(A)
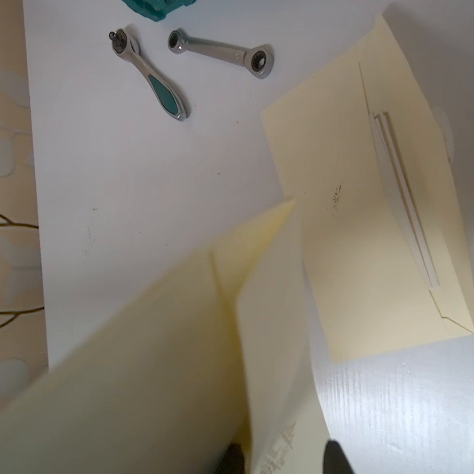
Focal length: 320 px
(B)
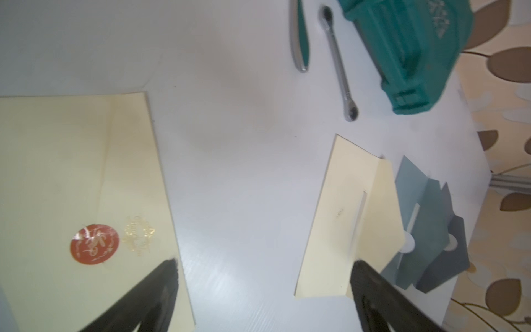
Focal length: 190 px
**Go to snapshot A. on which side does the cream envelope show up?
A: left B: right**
B: right

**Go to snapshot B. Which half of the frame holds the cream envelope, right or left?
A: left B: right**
B: right

